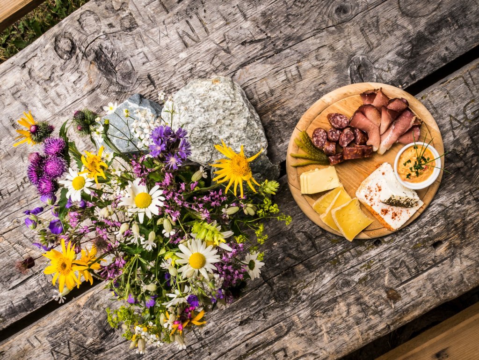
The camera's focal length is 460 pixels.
[request] Of the wildflower bouquet and the small white dip bowl, which is a longer way from the camera?
[reply] the small white dip bowl
[request] What's the range from the camera to the white speckled rock @ [216, 118]? (in centimeters)
[reply] approximately 73 cm
[request] what depth is the platter of cheese at
(in centimeters)
[reply] approximately 81 cm
[request] Compute the depth of the spot at pixel [444, 193] in camera coordinates. (in centimeters)
[reply] approximately 82 cm
[request] Compute the depth of the spot at pixel [128, 36] in camera coordinates. (in centimeters)
[reply] approximately 83 cm
[request] Let me check the distance from the wildflower bouquet @ [145, 220] to the spot at pixel [444, 193]. (in centimeters)
[reply] approximately 53 cm
[request] The small white dip bowl @ [428, 179] to the white speckled rock @ [216, 118], how far? (in centimeters)
[reply] approximately 37 cm
